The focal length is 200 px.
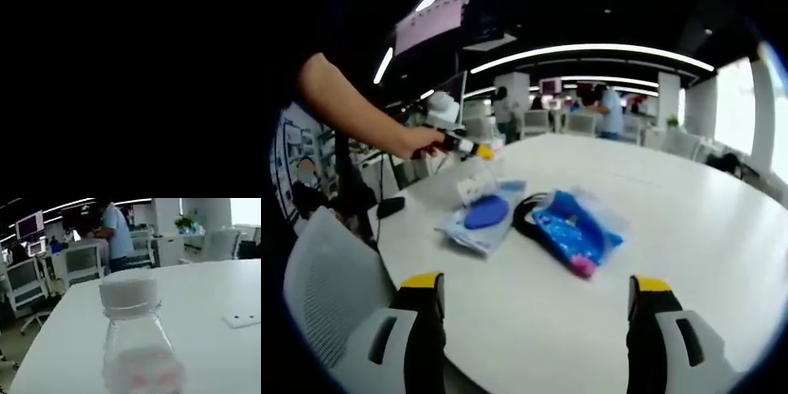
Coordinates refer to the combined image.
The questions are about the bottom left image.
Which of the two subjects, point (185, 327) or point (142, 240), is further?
point (142, 240)

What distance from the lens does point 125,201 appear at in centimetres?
555.7

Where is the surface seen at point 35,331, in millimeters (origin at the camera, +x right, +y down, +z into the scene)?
(-1262, 406, 2409)

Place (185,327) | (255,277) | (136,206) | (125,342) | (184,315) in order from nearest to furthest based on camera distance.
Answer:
(125,342) < (185,327) < (184,315) < (255,277) < (136,206)

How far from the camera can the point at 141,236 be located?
2949 mm

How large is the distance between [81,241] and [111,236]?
370 millimetres

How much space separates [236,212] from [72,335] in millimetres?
4416

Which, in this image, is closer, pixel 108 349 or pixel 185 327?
pixel 108 349

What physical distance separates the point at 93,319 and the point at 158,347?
41.4 cm

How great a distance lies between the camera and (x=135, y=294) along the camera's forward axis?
0.330 ft

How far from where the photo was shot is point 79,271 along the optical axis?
2.373 metres

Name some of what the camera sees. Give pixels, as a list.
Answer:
- upright water bottle (141, 369)

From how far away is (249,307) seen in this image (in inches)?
16.55

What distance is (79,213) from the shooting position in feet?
9.596

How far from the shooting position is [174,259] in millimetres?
2992

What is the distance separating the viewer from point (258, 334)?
31.4 centimetres

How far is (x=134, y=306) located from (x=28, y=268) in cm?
260.3

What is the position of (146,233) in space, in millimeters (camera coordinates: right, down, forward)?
(210, -940, 2904)
